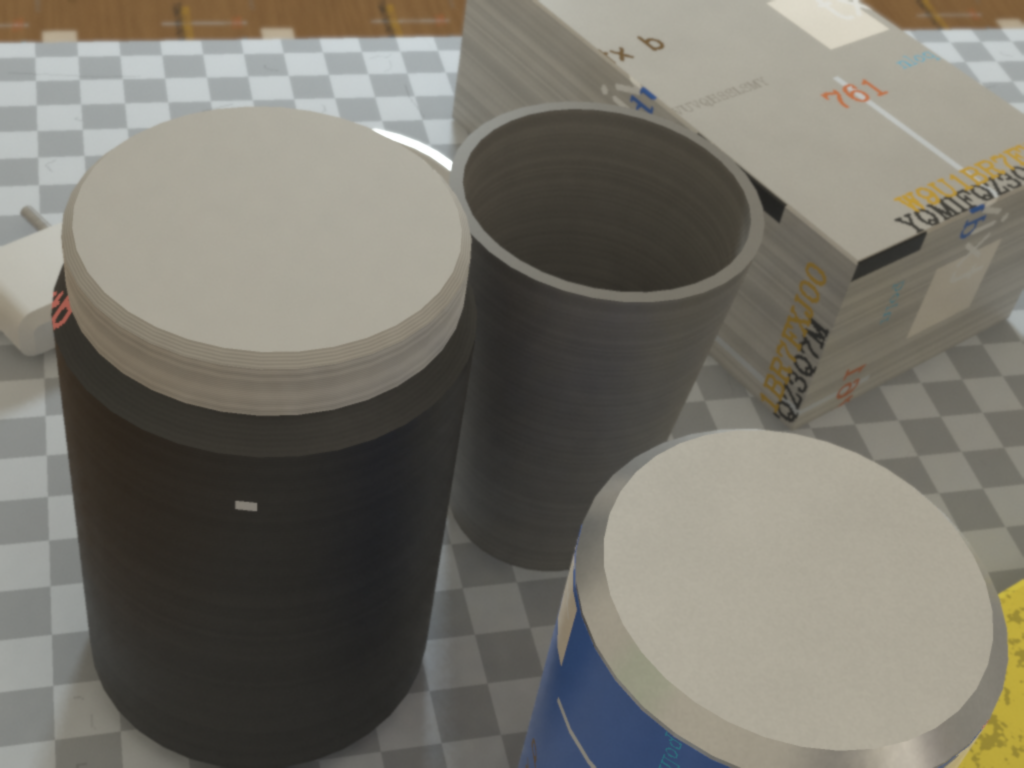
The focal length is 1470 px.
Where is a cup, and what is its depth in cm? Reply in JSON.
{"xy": [577, 345], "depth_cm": 31.0}
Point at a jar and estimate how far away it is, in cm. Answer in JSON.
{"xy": [261, 424], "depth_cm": 24.9}
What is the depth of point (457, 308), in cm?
26.4
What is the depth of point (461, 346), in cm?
27.3
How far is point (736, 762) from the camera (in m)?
0.223
